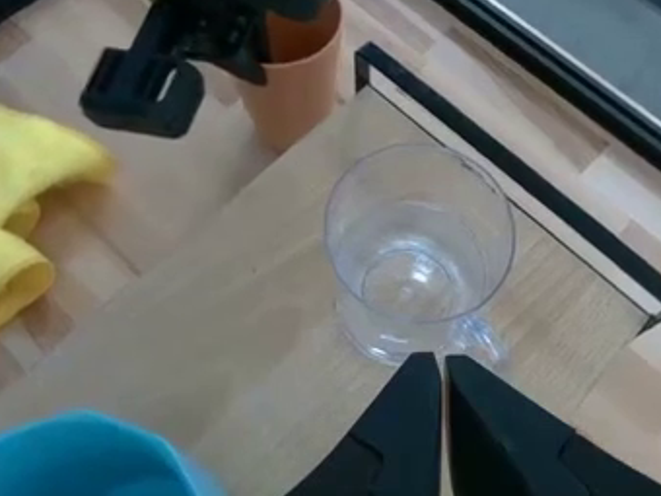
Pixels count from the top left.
Depth of the blue mug at 51,491 from the viewer in inches?
Answer: 9.2 in
Looking at this photo, what's the depth of pixel 354,158 in inches?
Answer: 13.5 in
Tell me whether pixel 205,327 is closer to the camera than pixel 45,0. Write 1 for yes and 0 for no.
Answer: 1
Can you tell how far pixel 556,12 is from the camera in inches?
Answer: 67.8 in
how far is it the blue mug at 51,491 to pixel 72,401
Give it in inches.
Answer: 2.7 in
Using depth, how far is pixel 45,0 from pixel 556,12 in inches?
Answer: 58.8 in
